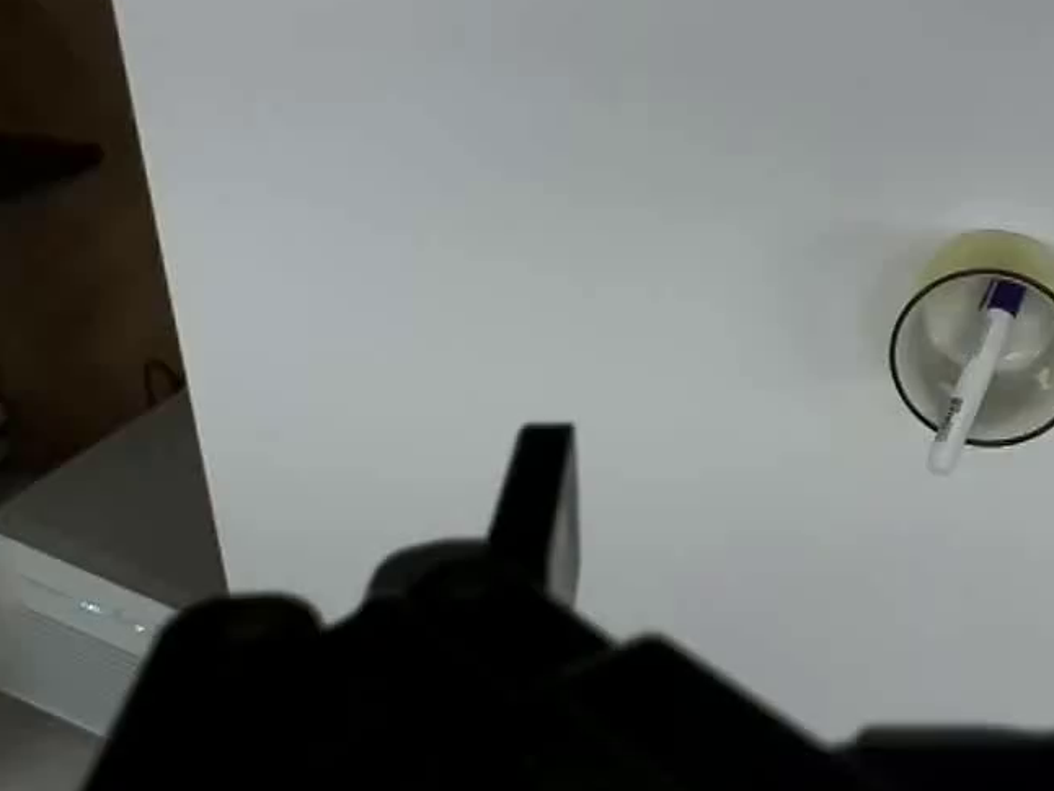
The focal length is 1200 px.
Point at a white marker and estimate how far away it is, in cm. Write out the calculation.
Pixel: (1004, 294)
Edge pixels: (940, 473), (1009, 281)
Span in the image = sqrt((1009 - 940)**2 + (473 - 281)**2) = 204 px
Real span ~ 11.1 cm
Distance from the camera = focal length * real span / span in the image = 1200 * 11.1 / 204 = 65.3 cm
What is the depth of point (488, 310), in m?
0.768
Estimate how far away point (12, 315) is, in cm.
205.5
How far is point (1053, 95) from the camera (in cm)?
62.6
